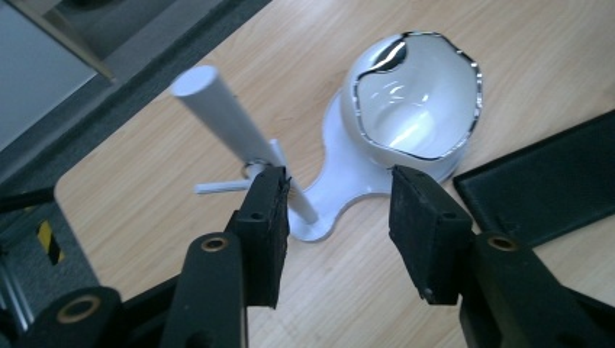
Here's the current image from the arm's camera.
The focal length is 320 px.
Measured from the camera, the bowl at (x=414, y=102) is 36.8 centimeters away.
The direct distance between pixel (x=347, y=67) and pixel (x=164, y=71) works out to 111.1 centimeters.
From the viewpoint, pixel (x=347, y=67) is farther than pixel (x=402, y=322) by approximately 11.8 centimeters.
Depth-wise, of pixel (x=341, y=63) and pixel (x=28, y=71), the nearer is pixel (x=341, y=63).
Pixel (x=32, y=318) is at a depth of 107.9 centimeters.
The estimated depth of pixel (x=164, y=71) from the camera is 129.0 centimeters.
